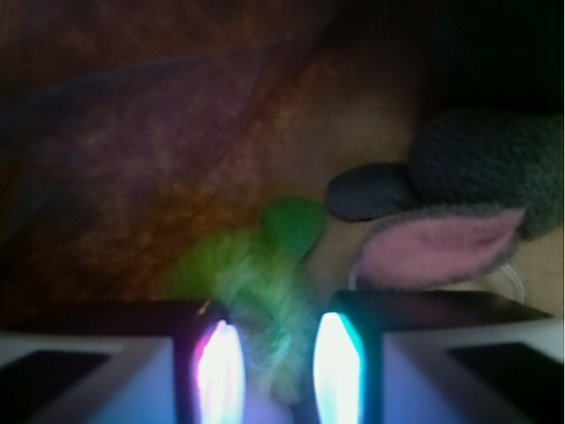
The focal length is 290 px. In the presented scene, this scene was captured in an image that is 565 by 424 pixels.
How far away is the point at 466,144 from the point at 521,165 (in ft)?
0.04

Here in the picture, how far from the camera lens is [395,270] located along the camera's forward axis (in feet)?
0.21

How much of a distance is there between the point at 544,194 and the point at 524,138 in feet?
0.04

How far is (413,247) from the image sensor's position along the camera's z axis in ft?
0.20

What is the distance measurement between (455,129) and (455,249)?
2.5 cm

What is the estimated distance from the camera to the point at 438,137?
0.06m

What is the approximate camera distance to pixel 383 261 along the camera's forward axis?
64mm

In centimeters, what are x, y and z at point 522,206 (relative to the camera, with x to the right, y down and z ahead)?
(4.7, -0.2, 5.0)

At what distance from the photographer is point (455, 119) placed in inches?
2.38

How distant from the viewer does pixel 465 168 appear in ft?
0.19

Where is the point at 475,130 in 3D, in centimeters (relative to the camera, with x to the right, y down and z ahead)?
(4.2, -1.7, 5.6)

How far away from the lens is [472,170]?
56 mm

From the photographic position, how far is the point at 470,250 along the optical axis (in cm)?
5.8
